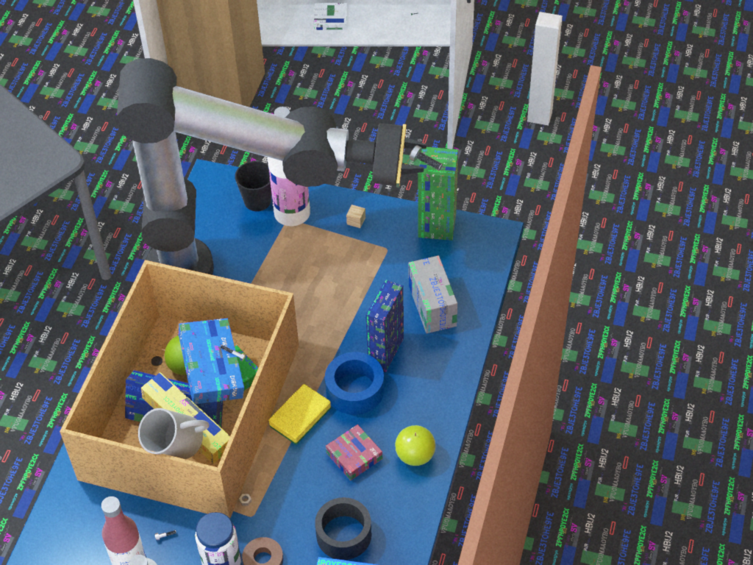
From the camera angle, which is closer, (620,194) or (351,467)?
(351,467)

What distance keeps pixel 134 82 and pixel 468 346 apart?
0.828m

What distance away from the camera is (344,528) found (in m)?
2.640

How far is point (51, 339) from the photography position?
3895 mm

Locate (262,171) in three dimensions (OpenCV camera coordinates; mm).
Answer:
(-241, -235, 3091)

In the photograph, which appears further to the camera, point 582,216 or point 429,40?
point 429,40

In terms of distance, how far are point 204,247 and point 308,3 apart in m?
1.856

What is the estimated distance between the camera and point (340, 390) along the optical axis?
2765 mm

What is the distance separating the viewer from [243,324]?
2872mm

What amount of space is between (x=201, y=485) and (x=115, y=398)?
31.5 centimetres

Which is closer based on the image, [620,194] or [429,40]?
[620,194]

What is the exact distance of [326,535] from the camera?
8.461 ft

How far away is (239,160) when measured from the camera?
168.25 inches

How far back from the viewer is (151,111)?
8.407ft

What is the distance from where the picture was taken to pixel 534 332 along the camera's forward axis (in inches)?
93.01

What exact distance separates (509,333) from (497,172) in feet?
1.874

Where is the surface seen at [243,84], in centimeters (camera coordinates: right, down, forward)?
(-39.1, -57.8, 429.1)

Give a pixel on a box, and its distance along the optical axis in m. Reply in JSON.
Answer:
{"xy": [437, 195], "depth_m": 2.936}
